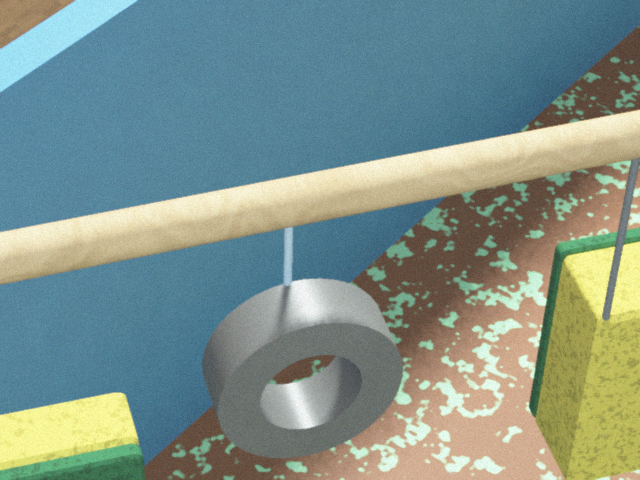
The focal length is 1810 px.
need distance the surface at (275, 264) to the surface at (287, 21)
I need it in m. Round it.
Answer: The Euclidean distance from the surface at (275, 264) to the surface at (287, 21) measures 0.16 m.
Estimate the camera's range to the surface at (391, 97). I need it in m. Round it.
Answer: The distance from the camera to the surface at (391, 97) comes out to 1.01 m.
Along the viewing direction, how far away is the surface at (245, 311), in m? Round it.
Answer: Relative to the camera, the surface at (245, 311) sits at a depth of 0.53 m.
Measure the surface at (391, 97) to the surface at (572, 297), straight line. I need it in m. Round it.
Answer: The surface at (391, 97) and the surface at (572, 297) are 0.41 m apart.
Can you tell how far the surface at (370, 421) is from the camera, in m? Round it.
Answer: The photo places the surface at (370, 421) at a depth of 0.56 m.
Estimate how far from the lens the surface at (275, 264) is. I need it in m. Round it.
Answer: The surface at (275, 264) sits 0.99 m from the camera.
